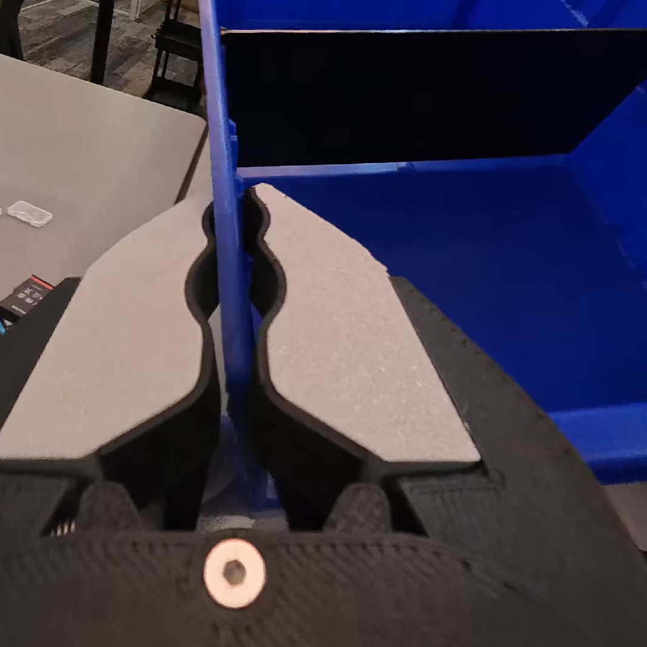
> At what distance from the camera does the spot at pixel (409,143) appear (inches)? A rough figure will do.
Roughly 9 inches from the viewpoint.
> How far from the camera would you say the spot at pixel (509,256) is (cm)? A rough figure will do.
24 centimetres.
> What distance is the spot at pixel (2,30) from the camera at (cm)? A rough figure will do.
The depth is 76 centimetres.
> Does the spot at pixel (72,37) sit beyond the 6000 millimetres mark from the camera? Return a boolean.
false
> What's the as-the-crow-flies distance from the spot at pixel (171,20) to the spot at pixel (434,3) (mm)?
Looks like 2295 millimetres.
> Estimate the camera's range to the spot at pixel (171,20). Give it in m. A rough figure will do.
Close to 2.05 metres.
